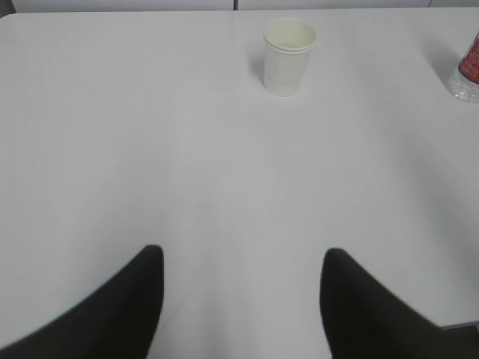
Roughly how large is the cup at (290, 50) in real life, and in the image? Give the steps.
Real size ~ 10.2 cm
Edges: (290, 19), (290, 95)
Size in pixels = 95 - 19 = 76 px
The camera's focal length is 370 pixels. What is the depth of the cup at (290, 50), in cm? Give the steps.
Distance from the camera = focal length * real size / size in pixels = 370 * 10.2 / 76 = 49.7 cm
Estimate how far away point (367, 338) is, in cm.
8.4
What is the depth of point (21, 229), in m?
0.38
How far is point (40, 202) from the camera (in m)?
0.40
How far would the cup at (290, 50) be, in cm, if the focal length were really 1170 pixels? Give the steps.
Distance from the camera = focal length * real size / size in pixels = 1170 * 10.2 / 76 = 157.0 cm
